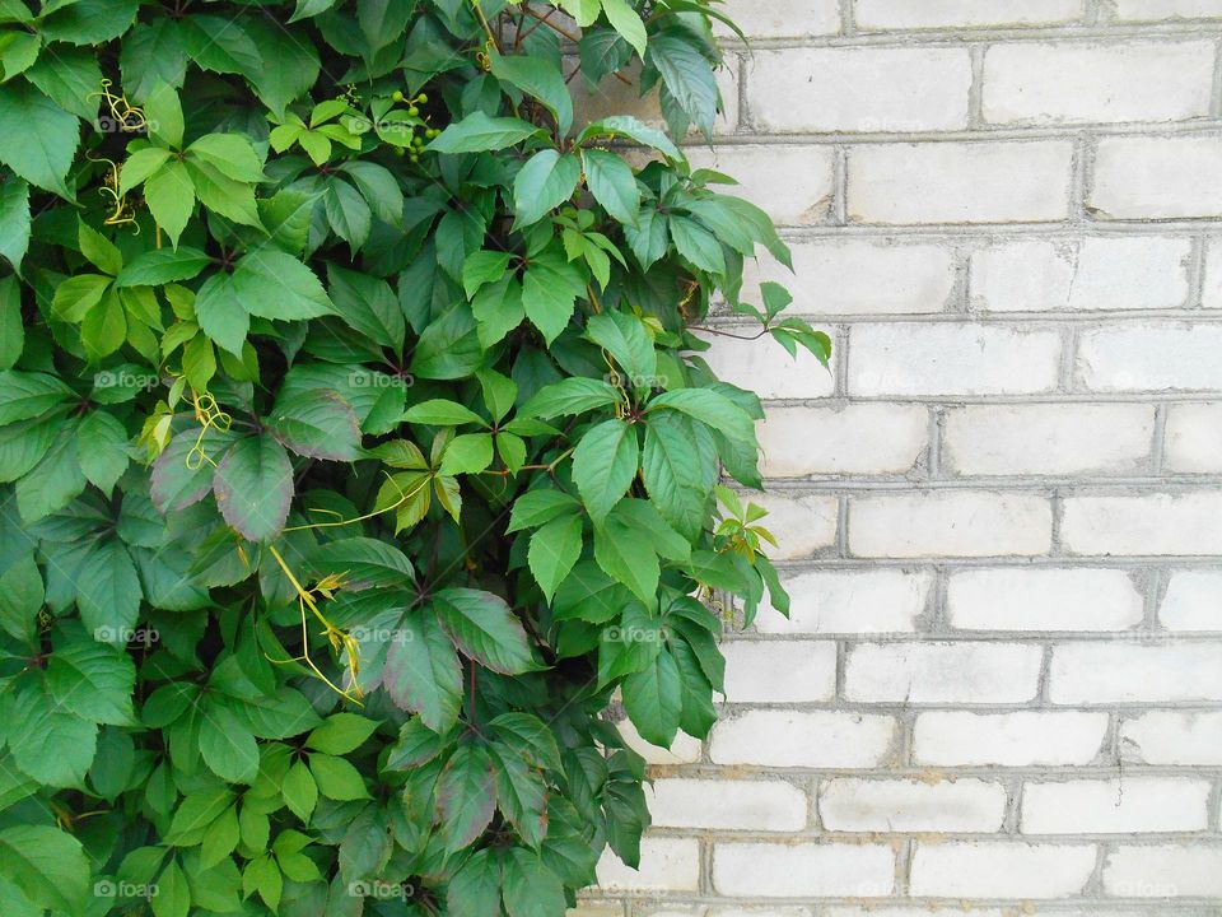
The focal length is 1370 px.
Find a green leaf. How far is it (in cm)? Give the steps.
Position in the image: (424, 670)
Edges: (407, 613), (442, 731)
Size in pixels = sqrt((442 - 407)**2 + (731 - 613)**2) = 123 px
Real size ~ 11.8 cm
Distance from the camera = focal length * real size / size in pixels = 1370 * 11.8 / 123 = 131.4 cm
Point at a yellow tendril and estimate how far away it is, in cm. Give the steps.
Position in the image: (206, 424)
Edges: (196, 470), (210, 395)
Size in pixels = sqrt((210 - 196)**2 + (470 - 395)**2) = 76 px
Real size ~ 7.2 cm
Distance from the camera = focal length * real size / size in pixels = 1370 * 7.2 / 76 = 129.8 cm
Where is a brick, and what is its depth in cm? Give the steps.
Position in the image: (960, 184)
Edges: (850, 186), (1069, 178)
Size in pixels = sqrt((1069 - 850)**2 + (186 - 178)**2) = 219 px
Real size ~ 25.9 cm
Distance from the camera = focal length * real size / size in pixels = 1370 * 25.9 / 219 = 162.0 cm
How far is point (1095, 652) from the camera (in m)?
1.74
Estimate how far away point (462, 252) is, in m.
1.38
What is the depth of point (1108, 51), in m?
1.58
